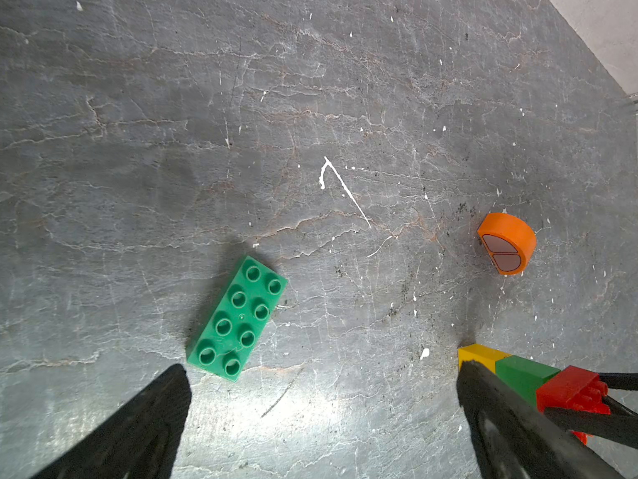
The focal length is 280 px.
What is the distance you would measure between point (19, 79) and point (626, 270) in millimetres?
852

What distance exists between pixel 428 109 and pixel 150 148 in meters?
0.253

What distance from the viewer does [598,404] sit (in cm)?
20.6

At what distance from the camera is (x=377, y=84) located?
24.9 centimetres

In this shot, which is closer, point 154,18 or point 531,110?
point 154,18

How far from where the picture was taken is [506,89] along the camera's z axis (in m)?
0.351

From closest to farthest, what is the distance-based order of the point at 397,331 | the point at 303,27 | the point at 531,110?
the point at 303,27
the point at 397,331
the point at 531,110

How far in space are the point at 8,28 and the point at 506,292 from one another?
460mm

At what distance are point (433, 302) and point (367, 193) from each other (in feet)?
0.407

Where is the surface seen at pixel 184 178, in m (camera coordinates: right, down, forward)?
(-0.084, -0.037, 0.176)

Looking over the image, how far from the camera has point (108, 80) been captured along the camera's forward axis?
0.522ft

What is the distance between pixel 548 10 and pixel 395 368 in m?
0.567

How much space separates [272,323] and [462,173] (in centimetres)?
25.1

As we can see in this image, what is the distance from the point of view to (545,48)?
40.7 cm

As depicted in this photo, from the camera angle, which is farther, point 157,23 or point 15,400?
point 157,23

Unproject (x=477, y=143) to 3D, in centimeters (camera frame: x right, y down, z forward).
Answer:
(18.7, -10.6, 31.7)

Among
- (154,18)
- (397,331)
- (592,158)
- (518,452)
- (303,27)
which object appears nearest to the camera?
(518,452)

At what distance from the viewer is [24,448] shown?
144 mm

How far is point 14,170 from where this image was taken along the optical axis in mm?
142

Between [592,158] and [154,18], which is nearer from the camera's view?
[154,18]

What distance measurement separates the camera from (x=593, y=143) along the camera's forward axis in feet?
1.574

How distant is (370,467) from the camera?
0.236m

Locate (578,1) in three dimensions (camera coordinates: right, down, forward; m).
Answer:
(0.434, -0.371, 0.433)
